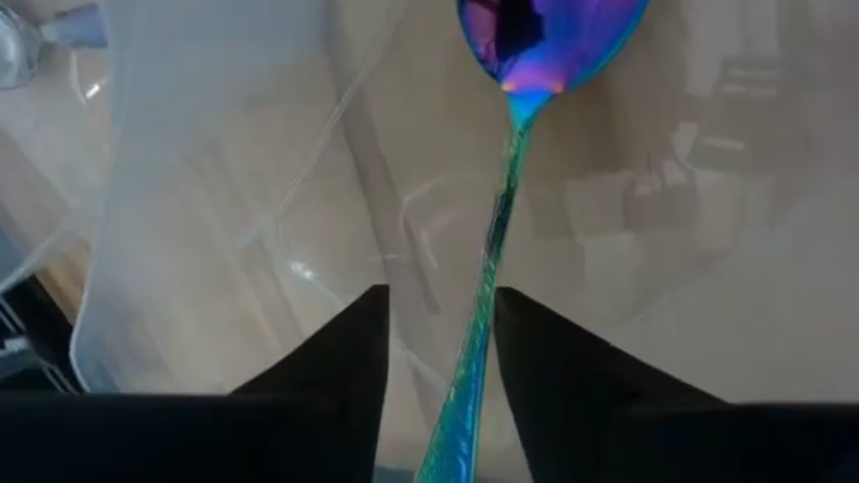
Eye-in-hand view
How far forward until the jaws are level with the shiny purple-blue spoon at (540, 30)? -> Roughly 0.006 meters
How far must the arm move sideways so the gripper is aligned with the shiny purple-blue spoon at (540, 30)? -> Right by 0.017 meters
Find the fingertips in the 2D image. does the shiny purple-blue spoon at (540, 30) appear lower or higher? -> Higher
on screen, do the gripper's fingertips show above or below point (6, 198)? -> Below
